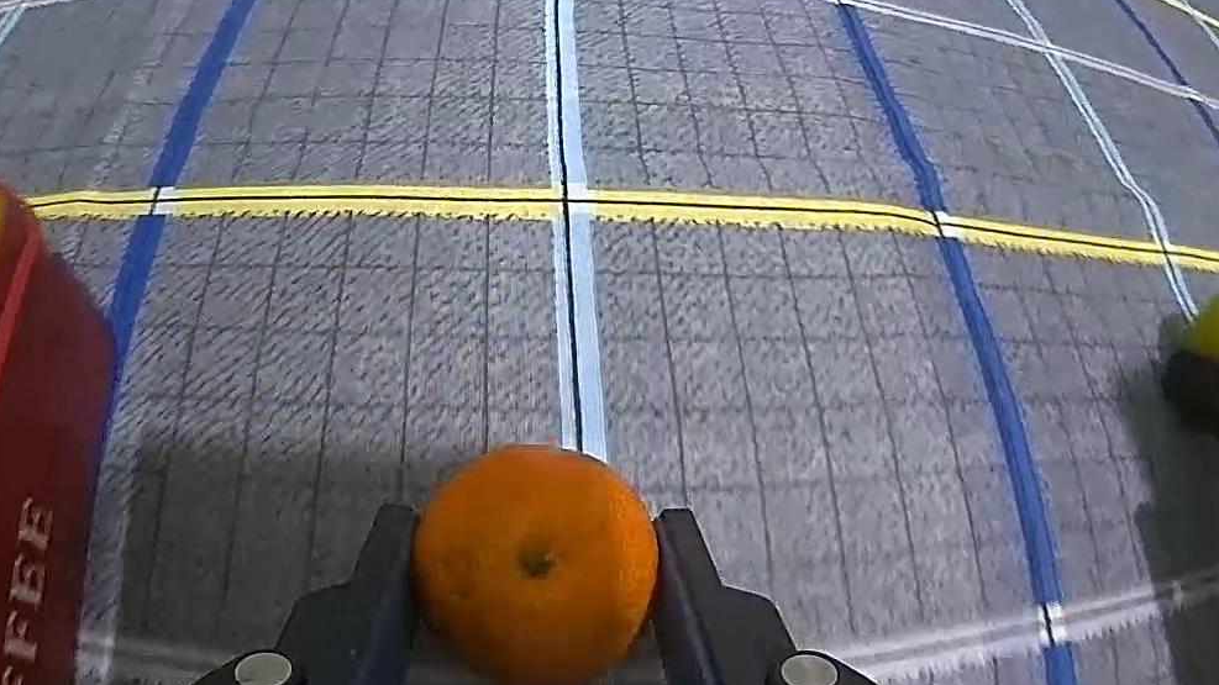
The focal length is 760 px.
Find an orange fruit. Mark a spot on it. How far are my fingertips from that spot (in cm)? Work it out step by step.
Where the fingertips would meet: pixel (528, 525), depth ≈ 13.1 cm
Orange fruit: pixel (539, 549), depth ≈ 9.8 cm
Forward = object depth - fingertip depth = 9.8 - 13.1 = -3.3 cm
Right of the fingertips ≈ 0.1 cm
Down from the fingertips ≈ -0.5 cm
Distance = √(forward² + right² + down²) = √((-3.3)² + 0.1² + (-0.5)²) = 3.3 cm
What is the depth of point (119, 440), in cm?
14.2
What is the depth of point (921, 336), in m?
0.166
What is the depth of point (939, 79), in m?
0.222
